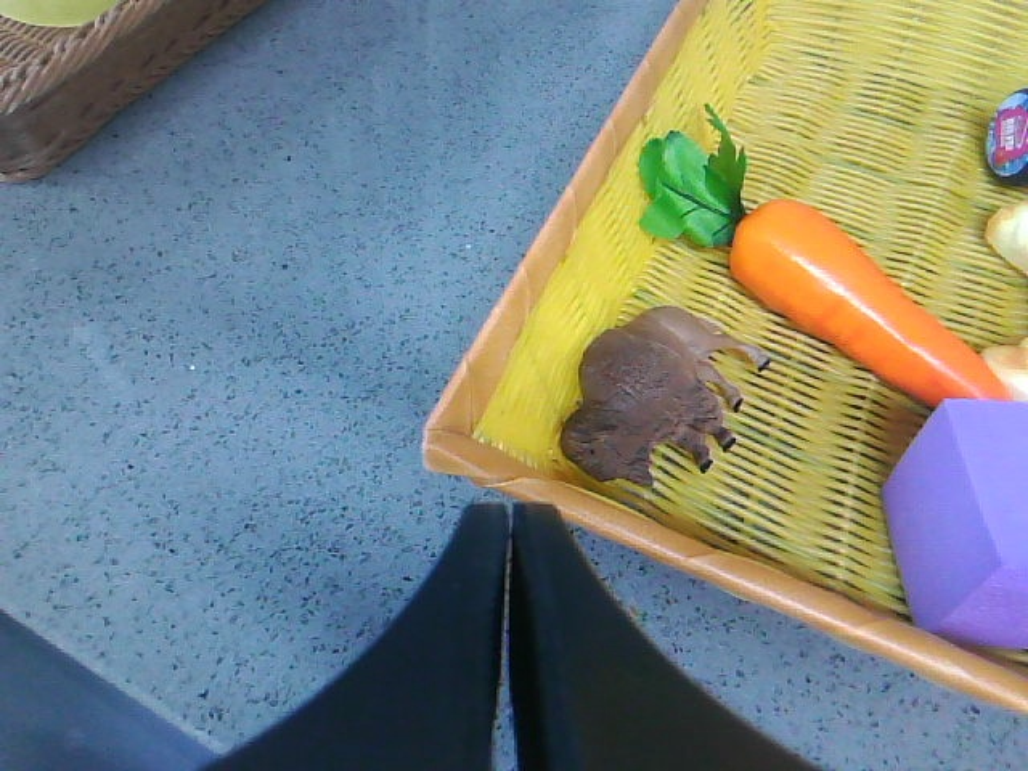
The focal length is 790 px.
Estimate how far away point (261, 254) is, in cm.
35.8
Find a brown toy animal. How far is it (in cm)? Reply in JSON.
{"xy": [648, 376], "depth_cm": 28.4}
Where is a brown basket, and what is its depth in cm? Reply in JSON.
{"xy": [66, 79], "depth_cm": 36.3}
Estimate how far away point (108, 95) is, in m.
0.39
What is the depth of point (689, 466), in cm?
29.7
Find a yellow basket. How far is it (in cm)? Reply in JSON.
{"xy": [858, 105], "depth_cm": 43.3}
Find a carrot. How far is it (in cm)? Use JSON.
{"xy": [794, 257], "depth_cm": 32.4}
